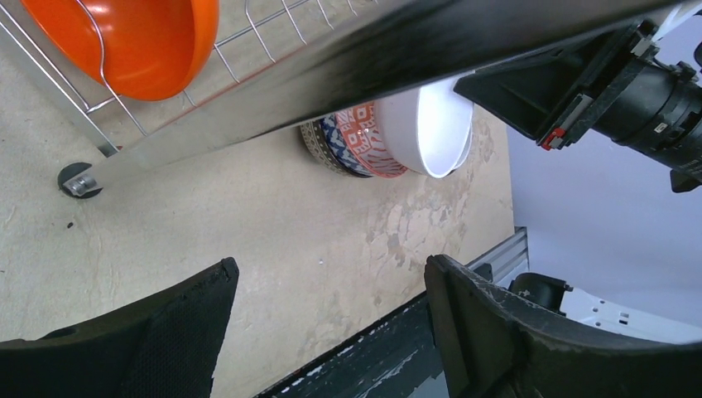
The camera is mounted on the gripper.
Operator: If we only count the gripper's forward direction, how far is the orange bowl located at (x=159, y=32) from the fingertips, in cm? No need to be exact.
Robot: 11 centimeters more.
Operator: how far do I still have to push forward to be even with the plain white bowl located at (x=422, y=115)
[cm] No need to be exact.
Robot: Around 13 centimeters forward.
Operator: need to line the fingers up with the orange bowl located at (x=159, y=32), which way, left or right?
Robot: left
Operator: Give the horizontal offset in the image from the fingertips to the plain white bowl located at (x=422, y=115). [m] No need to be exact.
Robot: For the plain white bowl located at (x=422, y=115): 0.05 meters right.
